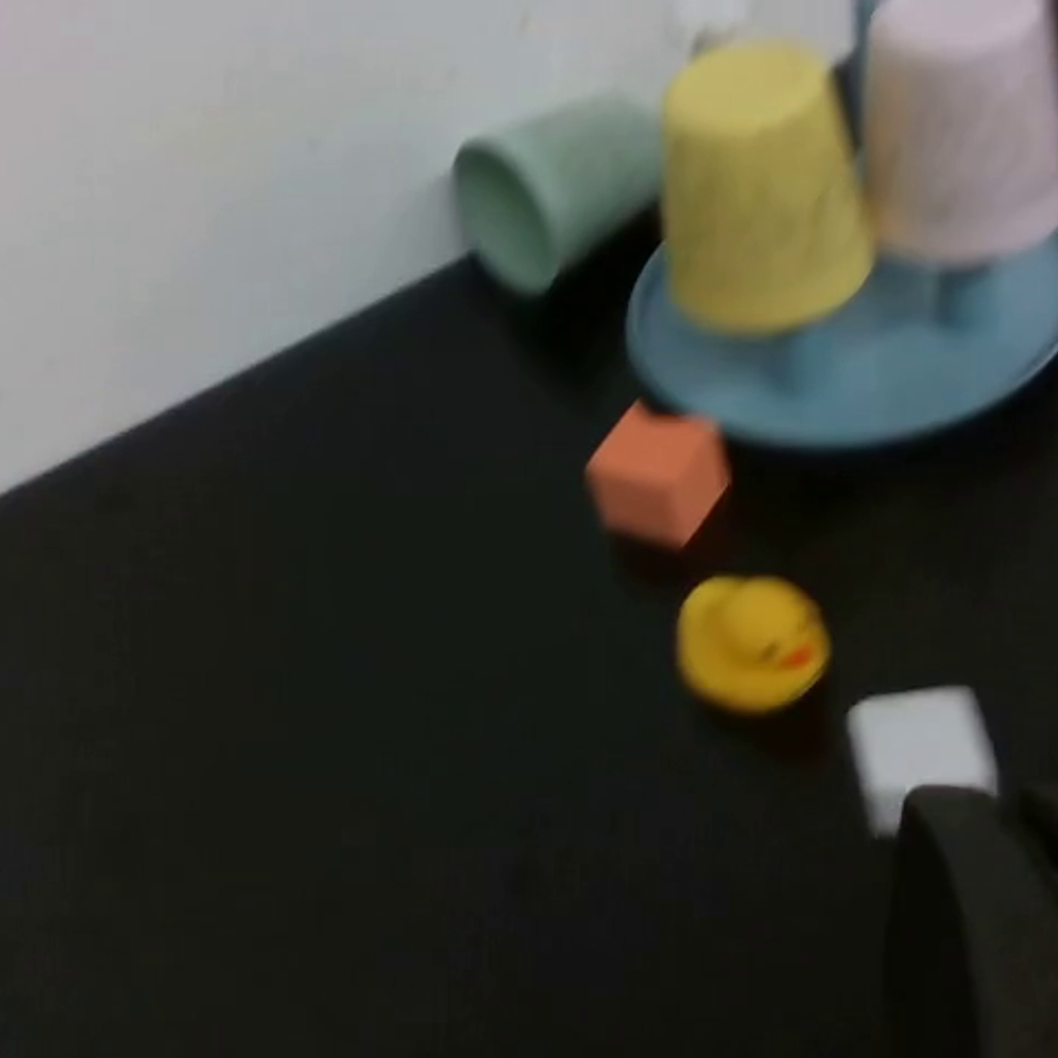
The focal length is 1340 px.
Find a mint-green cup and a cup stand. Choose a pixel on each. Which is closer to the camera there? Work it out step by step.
Mint-green cup: at (554, 186), depth ≈ 66.1 cm
Cup stand: at (1012, 355), depth ≈ 56.2 cm
Depths: 56.2 < 66.1
Answer: cup stand
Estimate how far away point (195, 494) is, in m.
0.654
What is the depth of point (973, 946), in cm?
8.9
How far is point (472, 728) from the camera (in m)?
0.509
